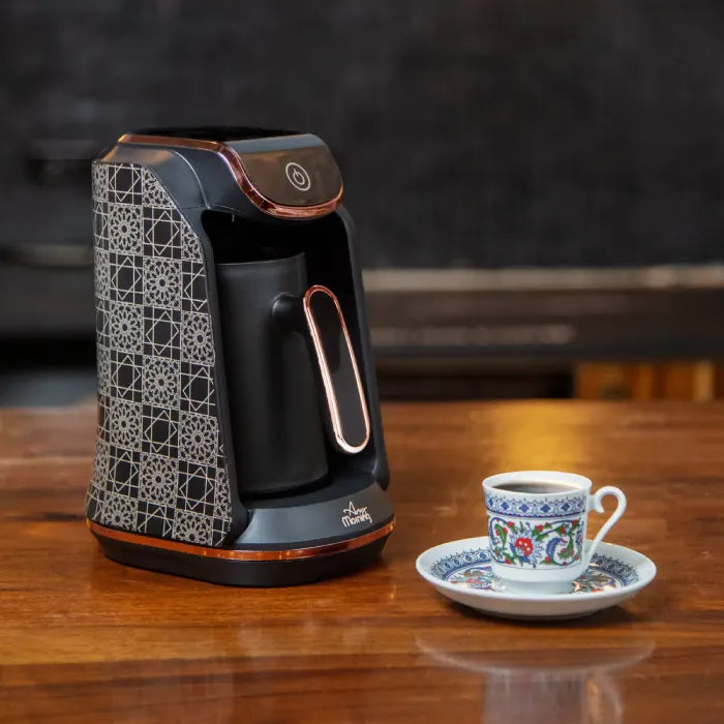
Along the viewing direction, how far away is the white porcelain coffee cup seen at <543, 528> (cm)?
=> Roughly 102.5 centimeters.
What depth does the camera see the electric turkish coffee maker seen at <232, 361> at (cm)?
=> Roughly 109.7 centimeters.
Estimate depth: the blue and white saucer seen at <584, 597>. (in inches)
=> Roughly 39.3 inches.
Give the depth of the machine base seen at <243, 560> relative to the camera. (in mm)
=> Roughly 1075 millimeters.
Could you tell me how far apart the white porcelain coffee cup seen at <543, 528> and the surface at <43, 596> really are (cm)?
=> Roughly 26.3 centimeters.
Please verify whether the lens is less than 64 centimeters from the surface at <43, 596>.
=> No.
